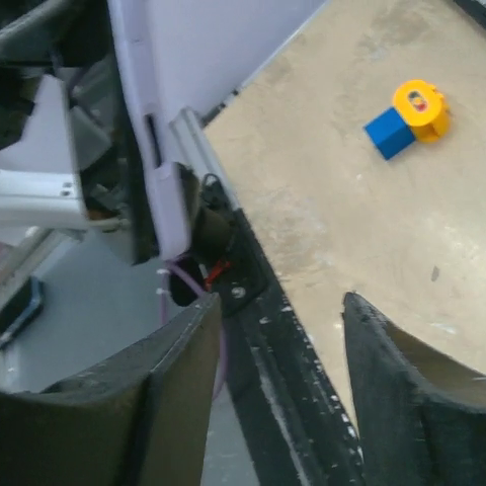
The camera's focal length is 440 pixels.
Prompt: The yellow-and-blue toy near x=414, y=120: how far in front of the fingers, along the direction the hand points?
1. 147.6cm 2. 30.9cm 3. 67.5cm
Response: 2. 30.9cm

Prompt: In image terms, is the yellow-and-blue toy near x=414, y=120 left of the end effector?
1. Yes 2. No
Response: 2. No

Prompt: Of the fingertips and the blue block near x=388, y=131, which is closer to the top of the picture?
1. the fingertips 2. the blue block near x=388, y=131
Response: 2. the blue block near x=388, y=131

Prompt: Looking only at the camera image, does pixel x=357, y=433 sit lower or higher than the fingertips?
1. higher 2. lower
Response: 2. lower

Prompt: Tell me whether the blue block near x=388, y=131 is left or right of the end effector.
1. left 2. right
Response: 2. right

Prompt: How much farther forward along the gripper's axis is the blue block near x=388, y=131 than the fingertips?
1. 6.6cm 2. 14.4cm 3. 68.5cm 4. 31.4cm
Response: 4. 31.4cm

